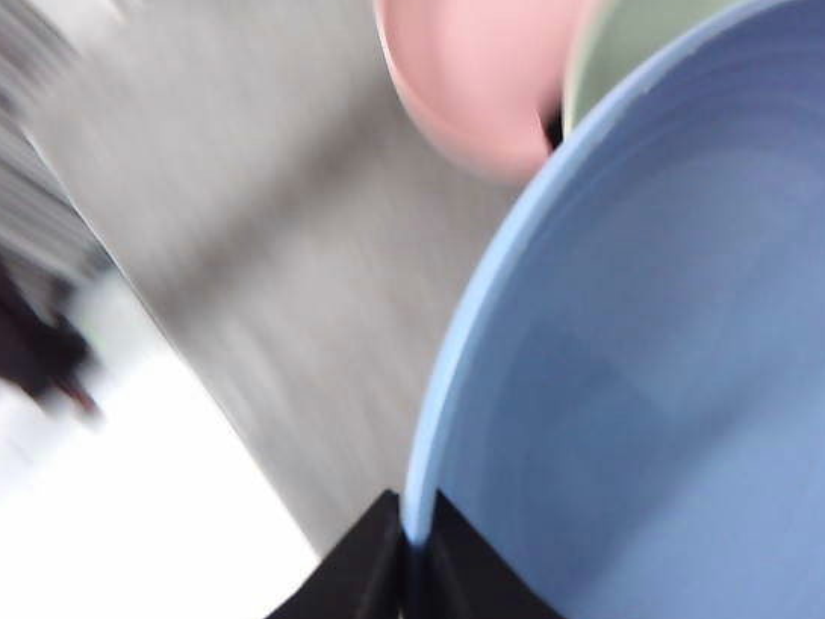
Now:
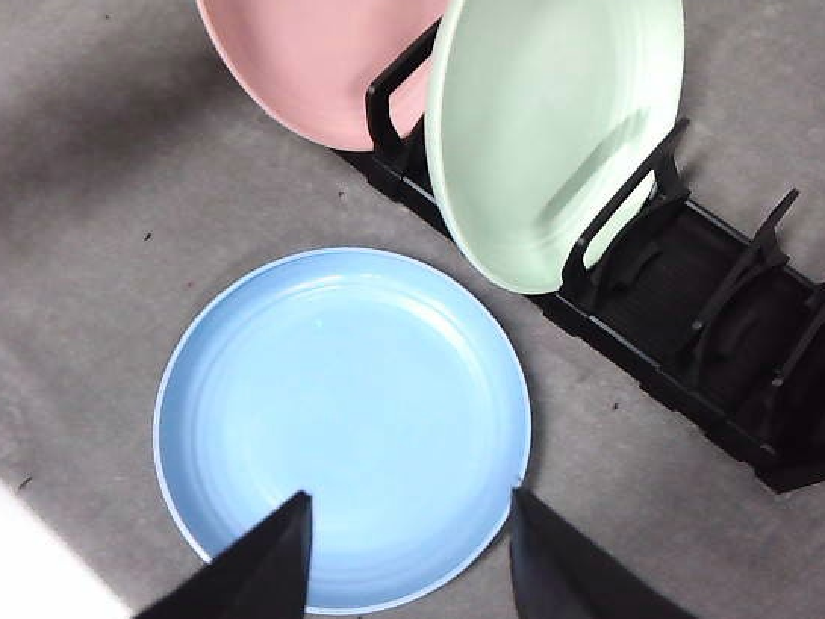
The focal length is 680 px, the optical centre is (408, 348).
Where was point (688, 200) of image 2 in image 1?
out of view
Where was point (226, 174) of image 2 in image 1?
[429, 194]
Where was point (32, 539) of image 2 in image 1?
[256, 498]
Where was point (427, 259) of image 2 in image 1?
hidden
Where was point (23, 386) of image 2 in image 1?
[261, 375]
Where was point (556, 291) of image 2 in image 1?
hidden
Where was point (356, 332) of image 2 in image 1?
hidden
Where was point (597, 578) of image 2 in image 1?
on the gripper
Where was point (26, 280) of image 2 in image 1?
[271, 290]
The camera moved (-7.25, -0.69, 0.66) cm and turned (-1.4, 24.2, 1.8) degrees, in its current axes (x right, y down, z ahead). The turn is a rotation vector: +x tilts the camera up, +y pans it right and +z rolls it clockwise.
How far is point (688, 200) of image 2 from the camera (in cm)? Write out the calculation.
Match in image 1: out of view, so can't triangulate
Estimated depth ≈ 41.9 cm
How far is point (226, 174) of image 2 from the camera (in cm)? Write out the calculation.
Match in image 1: (429, 194)
Lens distortion: small
Corrected for the turn = (429, 194) rotated by (1.4, -24.2, -1.8) degrees = (121, 167)
Disparity in x = 121 - 226 = -105 px
Pixels from centre = 121 - 408 = -287 px
Depth = (focal length * move right - pixels from centre * move ahead) / disparity = (680 * (-7.25) - (-287) * 0.66) / (-105) = (-4930 - (-189.42)) / (-105) = -4740.58 / (-105) = 45.1 cm
